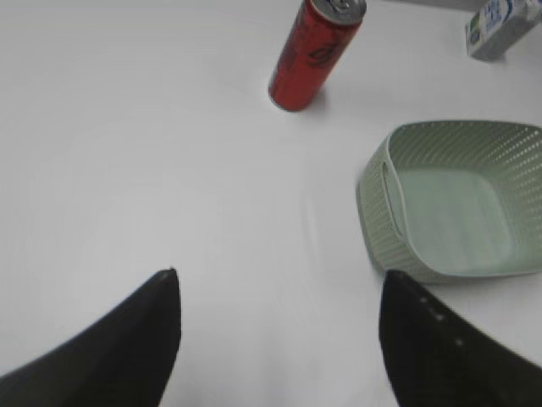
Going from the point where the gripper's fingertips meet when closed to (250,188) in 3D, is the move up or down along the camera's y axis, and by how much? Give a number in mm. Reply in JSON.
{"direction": "up", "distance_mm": 36}

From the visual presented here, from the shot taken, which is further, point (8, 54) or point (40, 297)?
point (8, 54)

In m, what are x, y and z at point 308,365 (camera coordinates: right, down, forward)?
(0.032, 0.158, 0.379)

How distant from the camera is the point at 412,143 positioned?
44.2cm

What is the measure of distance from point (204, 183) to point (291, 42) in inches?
6.37

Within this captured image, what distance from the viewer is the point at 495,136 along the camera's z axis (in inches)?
17.56

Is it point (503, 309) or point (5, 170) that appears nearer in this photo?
point (5, 170)

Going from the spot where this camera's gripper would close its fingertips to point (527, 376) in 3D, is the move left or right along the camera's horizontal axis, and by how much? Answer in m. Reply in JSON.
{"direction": "right", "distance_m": 0.040}

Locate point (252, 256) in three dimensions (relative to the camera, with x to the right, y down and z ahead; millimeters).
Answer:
(-20, 63, 404)

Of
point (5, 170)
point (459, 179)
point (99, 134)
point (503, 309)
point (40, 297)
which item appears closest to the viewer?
point (40, 297)

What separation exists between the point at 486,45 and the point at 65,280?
1.900 feet

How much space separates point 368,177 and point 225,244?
16.0cm

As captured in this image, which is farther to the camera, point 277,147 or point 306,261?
point 277,147

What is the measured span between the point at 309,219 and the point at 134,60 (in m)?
0.256

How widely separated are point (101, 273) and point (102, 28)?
272 mm

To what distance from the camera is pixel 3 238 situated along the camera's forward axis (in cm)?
35.7

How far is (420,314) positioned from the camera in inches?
3.64

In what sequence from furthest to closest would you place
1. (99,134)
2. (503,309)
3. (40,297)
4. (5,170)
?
1. (503,309)
2. (99,134)
3. (5,170)
4. (40,297)

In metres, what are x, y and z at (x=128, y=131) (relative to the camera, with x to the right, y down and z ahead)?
(-0.147, -0.060, 0.422)

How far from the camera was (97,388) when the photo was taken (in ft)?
0.227

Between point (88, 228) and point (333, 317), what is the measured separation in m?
0.242

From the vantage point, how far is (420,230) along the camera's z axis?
0.461m

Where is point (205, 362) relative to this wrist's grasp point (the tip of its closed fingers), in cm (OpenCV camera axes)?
(-6.1, 11.4, 23.9)

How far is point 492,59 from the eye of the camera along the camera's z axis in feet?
1.947

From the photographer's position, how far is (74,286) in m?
0.356

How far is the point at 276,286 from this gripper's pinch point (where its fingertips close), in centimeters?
28.5

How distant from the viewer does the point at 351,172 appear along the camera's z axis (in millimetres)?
469
